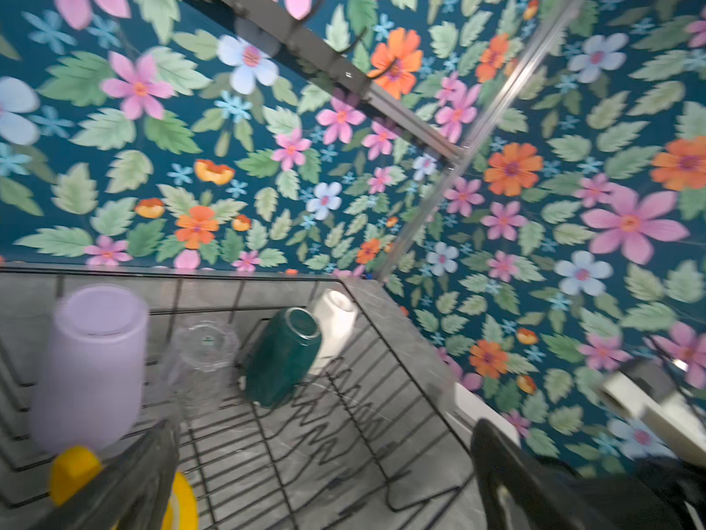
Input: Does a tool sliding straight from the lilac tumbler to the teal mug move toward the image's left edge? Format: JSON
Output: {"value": "no"}
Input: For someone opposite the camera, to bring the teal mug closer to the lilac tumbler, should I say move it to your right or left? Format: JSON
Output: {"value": "right"}
